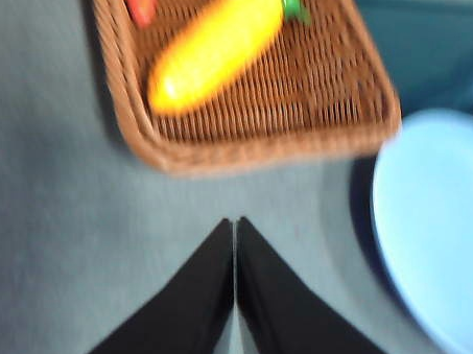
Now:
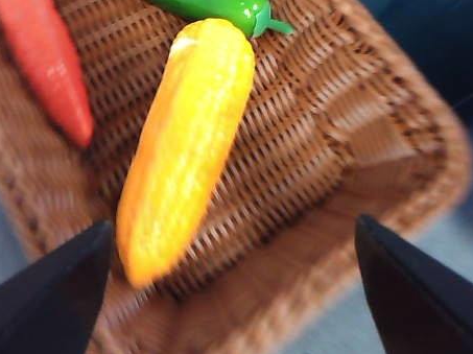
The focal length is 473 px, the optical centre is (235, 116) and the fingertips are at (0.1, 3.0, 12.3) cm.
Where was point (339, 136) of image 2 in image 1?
[313, 100]
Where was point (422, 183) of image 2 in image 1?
[367, 122]
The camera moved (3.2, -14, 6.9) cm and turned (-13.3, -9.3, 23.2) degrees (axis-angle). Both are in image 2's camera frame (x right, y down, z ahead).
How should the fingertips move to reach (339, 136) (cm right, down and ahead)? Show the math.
Same point in image 1: (313, 100)
Lens distortion: small
Corrected for the turn = (313, 100) rotated by (13.3, 9.3, -23.2) degrees = (361, -62)
Parallax in y = -62 − 136 = -198 px
Pixels from centre = -62 − 116 = -178 px
Depth = (focal length × move down − pixels from centre × move ahead) / parallax = (473 × (-14) − (-178) × 6.9) / (-198) = (-6622 − (-1228.2)) / (-198) = -5393.8 / (-198) = 27.2 cm
Right of the camera = (x − centre x) × depth / focal length = (339 − 235) × 27.2 / 473 = 6.0 cm
Down from the camera = (y − centre y) × depth / focal length = (136 − 116) × 27.2 / 473 = 1.2 cm
Offset = (right, down, depth) − fingertips = (6.0, 1.2, 27.2) − (0.1, 3.0, 12.3) = (5.9, -1.8, 14.9) cm
If I closed now, would that point be between the fingertips? no
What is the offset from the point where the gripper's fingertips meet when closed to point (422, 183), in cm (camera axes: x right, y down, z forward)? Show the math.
Same point in image 1: (367, 122)
Lens distortion: small
Corrected for the turn = (367, 122) rotated by (13.3, 9.3, -23.2) degrees = (427, -65)
Parallax in y = -65 − 183 = -248 px
Pixels from centre = -65 − 116 = -181 px
Depth = (focal length × move down − pixels from centre × move ahead) / parallax = (473 × (-14) − (-181) × 6.9) / (-248) = (-6622 − (-1248.9)) / (-248) = -5373.1 / (-248) = 21.7 cm
Right of the camera = (x − centre x) × depth / focal length = (422 − 235) × 21.7 / 473 = 8.6 cm
Down from the camera = (y − centre y) × depth / focal length = (183 − 116) × 21.7 / 473 = 3.1 cm
Offset = (right, down, depth) − fingertips = (8.6, 3.1, 21.7) − (0.1, 3.0, 12.3) = (8.5, 0.1, 9.4) cm
If I closed now, would that point be between the fingertips? no
